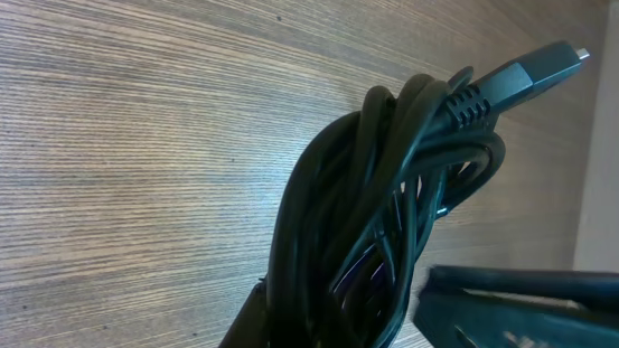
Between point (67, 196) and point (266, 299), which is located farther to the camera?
point (67, 196)

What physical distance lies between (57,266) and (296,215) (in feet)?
0.55

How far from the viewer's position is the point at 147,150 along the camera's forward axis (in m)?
0.21

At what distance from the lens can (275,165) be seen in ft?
0.89

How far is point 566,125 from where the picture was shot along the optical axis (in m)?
0.62

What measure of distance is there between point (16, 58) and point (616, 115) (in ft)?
2.87

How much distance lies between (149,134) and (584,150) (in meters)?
0.77

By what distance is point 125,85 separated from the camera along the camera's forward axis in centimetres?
20.1

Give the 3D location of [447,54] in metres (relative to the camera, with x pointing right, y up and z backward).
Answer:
(0.145, 0.127, -0.390)

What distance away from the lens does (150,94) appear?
0.688ft

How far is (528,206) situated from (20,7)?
0.63 metres

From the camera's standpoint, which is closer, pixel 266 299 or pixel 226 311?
pixel 266 299

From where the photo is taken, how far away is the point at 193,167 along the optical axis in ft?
0.76

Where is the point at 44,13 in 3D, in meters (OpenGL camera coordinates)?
(-0.133, 0.080, -0.174)

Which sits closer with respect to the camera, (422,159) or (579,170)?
(422,159)

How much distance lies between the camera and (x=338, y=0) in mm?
291

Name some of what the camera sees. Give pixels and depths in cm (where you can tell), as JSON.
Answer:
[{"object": "plug", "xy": [517, 80], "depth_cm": 12.8}, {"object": "cables", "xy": [373, 219]}]

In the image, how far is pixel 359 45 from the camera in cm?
31.0
